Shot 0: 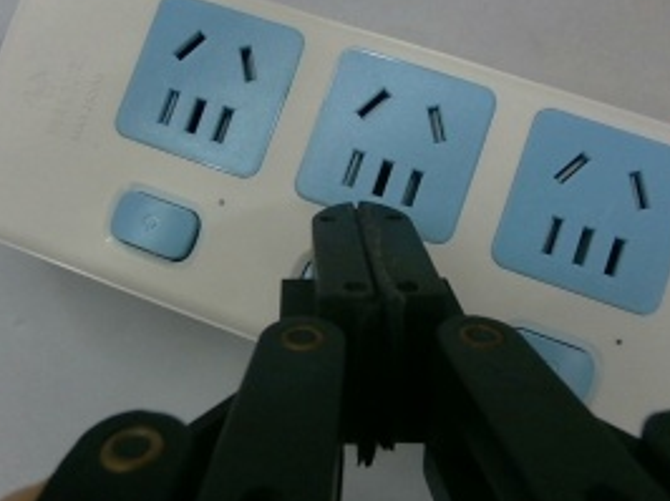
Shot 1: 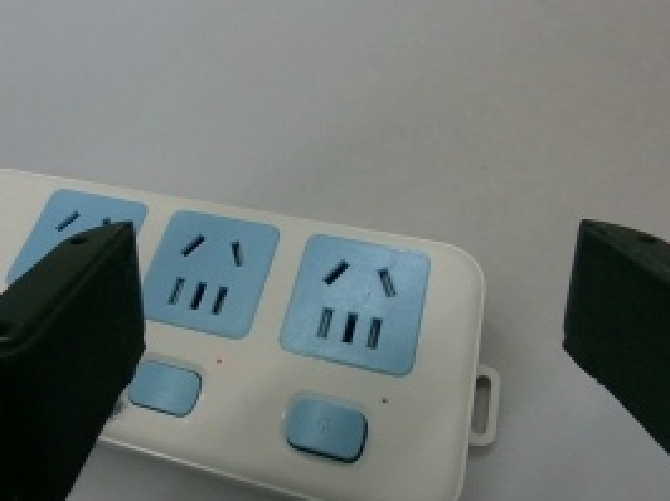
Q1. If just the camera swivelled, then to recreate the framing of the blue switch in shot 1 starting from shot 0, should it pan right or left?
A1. left

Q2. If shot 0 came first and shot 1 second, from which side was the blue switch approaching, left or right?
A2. left

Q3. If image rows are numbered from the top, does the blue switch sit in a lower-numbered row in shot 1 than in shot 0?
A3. no

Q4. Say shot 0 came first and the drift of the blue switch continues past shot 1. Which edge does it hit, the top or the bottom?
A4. the bottom

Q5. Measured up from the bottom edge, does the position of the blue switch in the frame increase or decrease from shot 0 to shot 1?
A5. decrease

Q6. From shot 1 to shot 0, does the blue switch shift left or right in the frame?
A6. left

